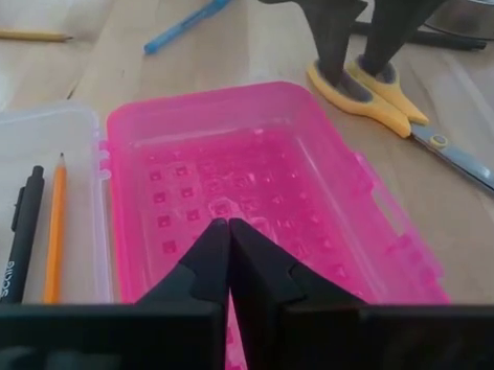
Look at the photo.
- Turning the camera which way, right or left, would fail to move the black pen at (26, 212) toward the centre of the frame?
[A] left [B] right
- B
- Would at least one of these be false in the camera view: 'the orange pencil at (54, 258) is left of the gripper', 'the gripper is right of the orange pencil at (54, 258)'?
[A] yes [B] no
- B
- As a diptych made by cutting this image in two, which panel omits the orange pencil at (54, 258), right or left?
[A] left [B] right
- B
